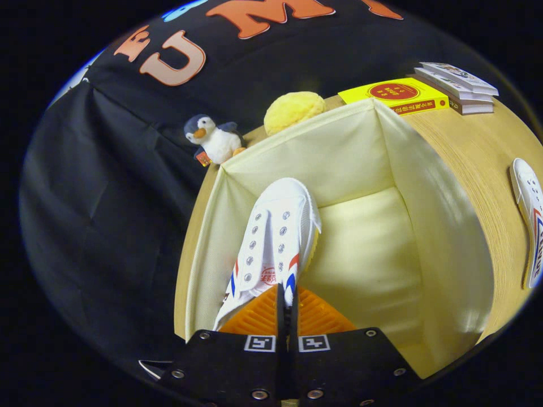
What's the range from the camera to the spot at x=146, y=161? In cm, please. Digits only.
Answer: 76.5
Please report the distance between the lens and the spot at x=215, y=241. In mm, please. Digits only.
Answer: 184
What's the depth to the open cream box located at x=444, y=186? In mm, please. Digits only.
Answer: 67
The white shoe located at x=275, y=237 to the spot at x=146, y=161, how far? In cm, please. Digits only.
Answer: 92.8
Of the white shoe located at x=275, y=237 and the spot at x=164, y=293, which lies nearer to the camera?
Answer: white shoe located at x=275, y=237
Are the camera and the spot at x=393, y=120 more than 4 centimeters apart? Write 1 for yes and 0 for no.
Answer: 1
